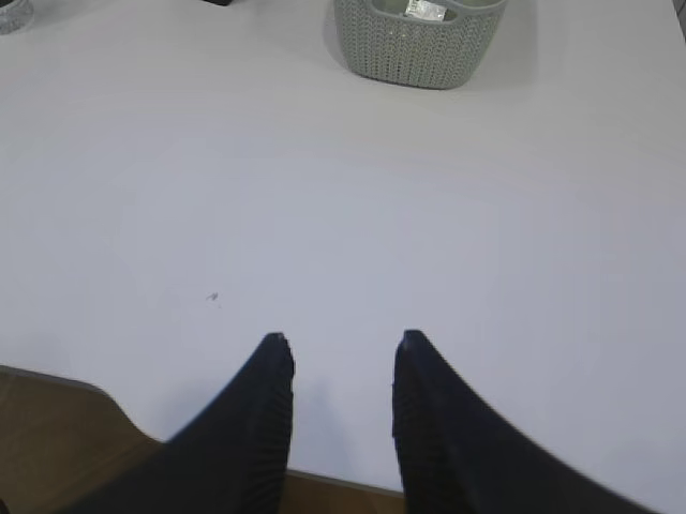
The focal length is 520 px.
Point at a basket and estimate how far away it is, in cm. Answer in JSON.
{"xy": [393, 47], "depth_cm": 45.9}
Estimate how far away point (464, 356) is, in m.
0.349
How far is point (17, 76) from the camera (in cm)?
47.9
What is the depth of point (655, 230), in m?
0.413
